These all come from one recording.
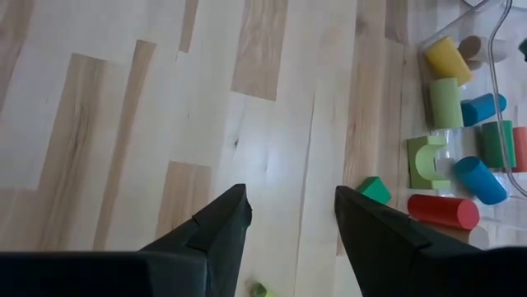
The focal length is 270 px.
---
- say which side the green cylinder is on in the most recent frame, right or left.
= right
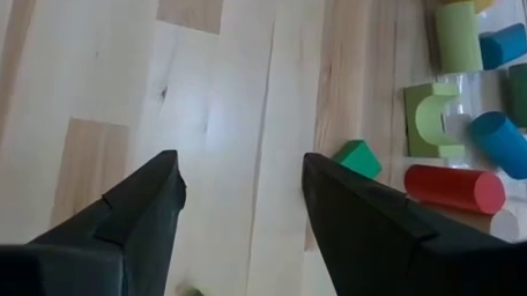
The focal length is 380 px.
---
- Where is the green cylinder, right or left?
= right
